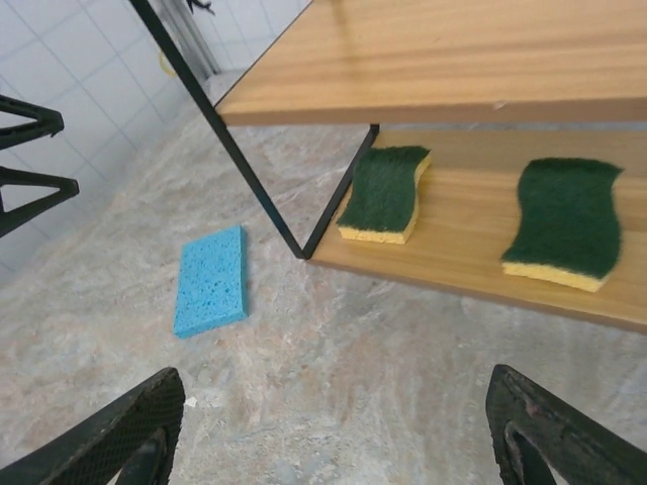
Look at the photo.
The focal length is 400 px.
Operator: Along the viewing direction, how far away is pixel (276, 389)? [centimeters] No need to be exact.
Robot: about 32 cm
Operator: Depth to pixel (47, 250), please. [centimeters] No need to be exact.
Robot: about 58 cm
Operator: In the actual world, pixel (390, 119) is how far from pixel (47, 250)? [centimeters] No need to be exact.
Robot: about 59 cm
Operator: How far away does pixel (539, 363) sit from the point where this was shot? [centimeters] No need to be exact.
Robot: about 27 cm
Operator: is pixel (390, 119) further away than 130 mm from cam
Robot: yes
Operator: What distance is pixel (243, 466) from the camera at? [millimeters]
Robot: about 290 mm
